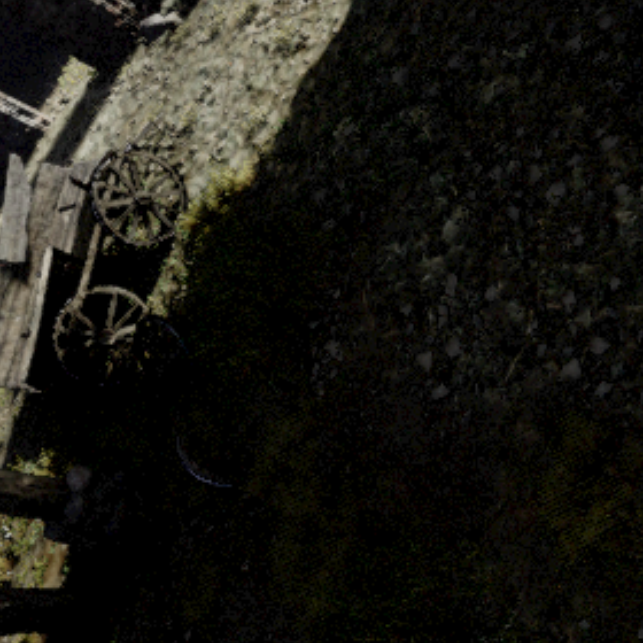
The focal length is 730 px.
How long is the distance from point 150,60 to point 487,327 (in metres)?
8.92

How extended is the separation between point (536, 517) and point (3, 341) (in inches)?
302

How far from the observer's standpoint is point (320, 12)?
358 inches

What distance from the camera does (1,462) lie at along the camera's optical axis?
437 inches

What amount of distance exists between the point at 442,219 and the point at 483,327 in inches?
47.2

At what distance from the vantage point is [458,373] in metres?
5.72

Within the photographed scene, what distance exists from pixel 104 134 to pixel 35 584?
6.85 m

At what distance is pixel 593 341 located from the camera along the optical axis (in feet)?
16.3

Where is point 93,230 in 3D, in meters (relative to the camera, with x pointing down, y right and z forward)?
(-1.17, -2.74, 9.46)

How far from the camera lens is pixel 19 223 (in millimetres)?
10349

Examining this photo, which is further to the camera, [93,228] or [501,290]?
[93,228]

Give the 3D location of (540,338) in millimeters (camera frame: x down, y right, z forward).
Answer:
(117, 1639, 5315)

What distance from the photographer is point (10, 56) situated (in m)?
16.5

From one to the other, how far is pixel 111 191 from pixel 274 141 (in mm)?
2220

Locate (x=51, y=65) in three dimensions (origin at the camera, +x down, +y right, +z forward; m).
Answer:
(-5.26, -5.36, 15.32)

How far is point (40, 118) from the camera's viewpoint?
562 inches

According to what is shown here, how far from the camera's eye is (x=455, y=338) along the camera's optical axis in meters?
5.90

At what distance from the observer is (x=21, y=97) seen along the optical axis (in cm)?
1569

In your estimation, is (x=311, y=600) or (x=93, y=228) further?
(x=93, y=228)

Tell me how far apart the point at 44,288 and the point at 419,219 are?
14.8 feet
